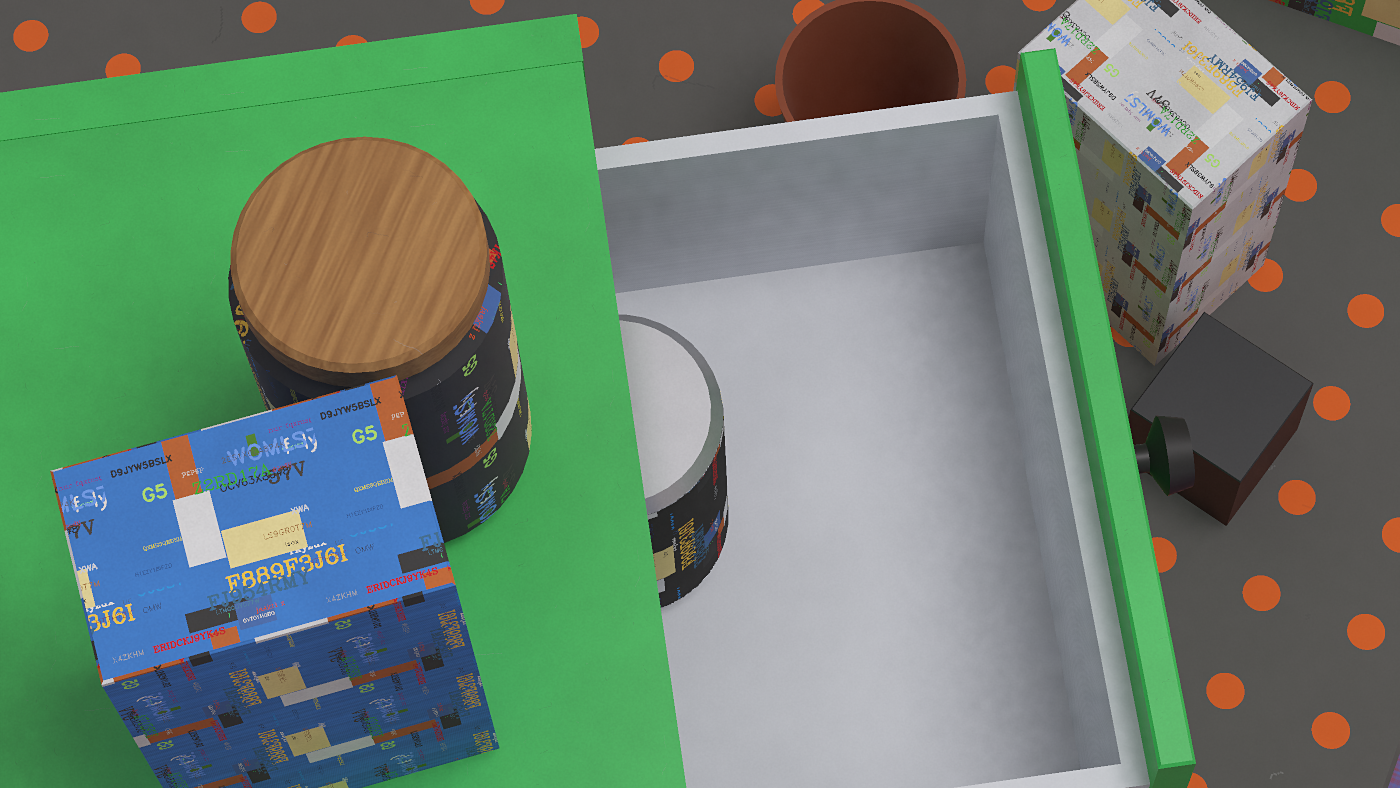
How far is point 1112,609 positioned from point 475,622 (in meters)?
0.210

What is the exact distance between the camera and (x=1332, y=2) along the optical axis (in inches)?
62.66

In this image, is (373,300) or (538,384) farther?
(538,384)

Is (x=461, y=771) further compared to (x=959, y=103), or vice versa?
(x=959, y=103)

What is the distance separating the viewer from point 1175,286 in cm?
147.3

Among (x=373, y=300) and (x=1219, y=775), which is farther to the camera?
(x=1219, y=775)

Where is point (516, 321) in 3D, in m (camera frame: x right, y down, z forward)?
(-0.060, -0.024, 1.204)

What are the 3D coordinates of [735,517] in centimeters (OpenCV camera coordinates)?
(1.3, 4.5, 134.2)

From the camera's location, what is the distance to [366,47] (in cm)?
124.1

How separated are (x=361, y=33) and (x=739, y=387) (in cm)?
34.1

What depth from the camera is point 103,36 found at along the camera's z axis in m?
1.620

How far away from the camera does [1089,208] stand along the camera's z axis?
1484 millimetres

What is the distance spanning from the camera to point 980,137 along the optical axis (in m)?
1.293

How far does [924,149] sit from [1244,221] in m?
0.232

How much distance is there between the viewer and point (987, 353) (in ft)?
4.472

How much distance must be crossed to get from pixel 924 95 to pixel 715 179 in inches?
11.06

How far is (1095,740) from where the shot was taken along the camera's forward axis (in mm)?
1251
